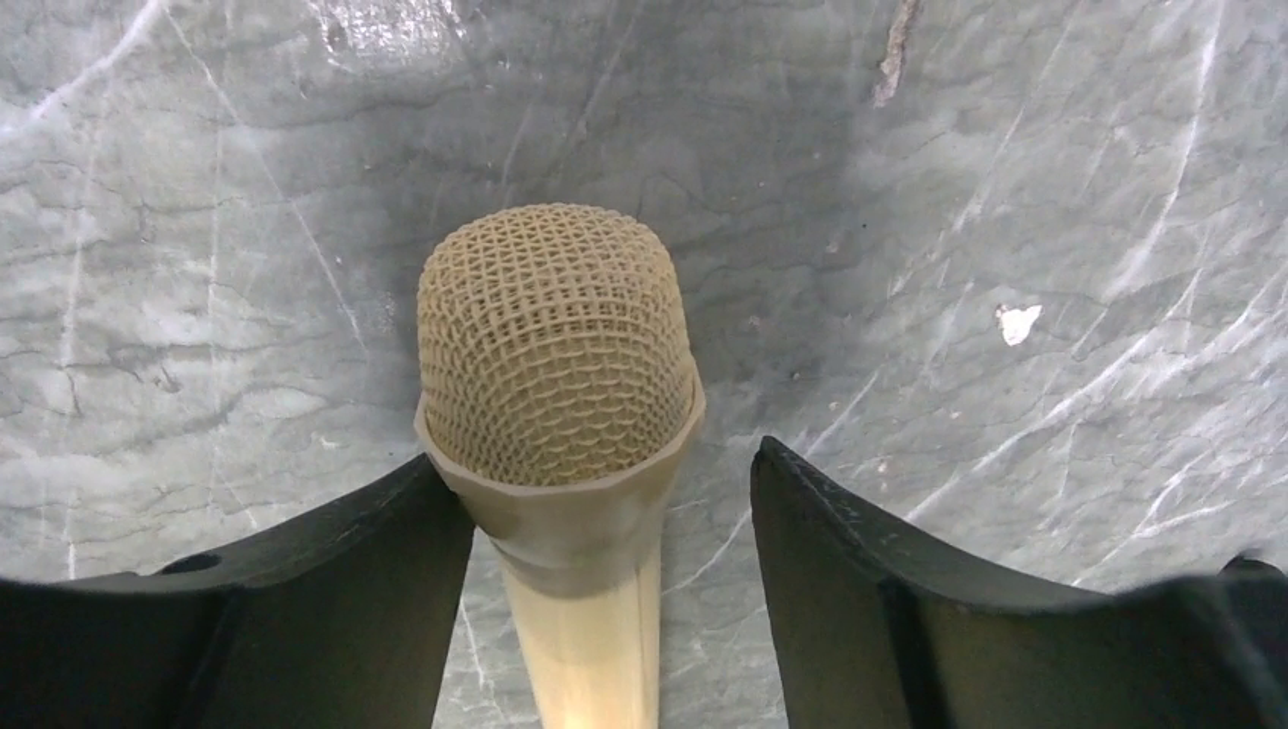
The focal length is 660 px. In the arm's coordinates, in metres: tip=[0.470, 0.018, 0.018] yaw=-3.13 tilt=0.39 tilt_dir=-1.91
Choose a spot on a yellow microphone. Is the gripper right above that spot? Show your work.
Yellow microphone: pixel (561, 410)
Going straight down, the gripper lands at: (615, 445)
Error right in the image ≈ -0.011 m
Error up in the image ≈ 0.035 m
Image right, in the arm's axes = (cos(yaw), sin(yaw)) = (cos(-3.13), sin(-3.13)) = (-1.000, -0.012)
Image up, in the arm's axes = (-sin(yaw), cos(yaw)) = (0.012, -1.000)
Move = error right × image right + error up × image up = -0.011 × (-1.000, -0.012) + 0.035 × (0.012, -1.000) = (0.011, -0.035) m
Goal = tip + move = (0.470, 0.018) + (0.011, -0.035) = (0.481, -0.017) m
Distance to move = √(0.011² + (-0.035)²) = 0.037 m
Lined up (within 0.02 m)? 0.037 ≥ 0.02, so no
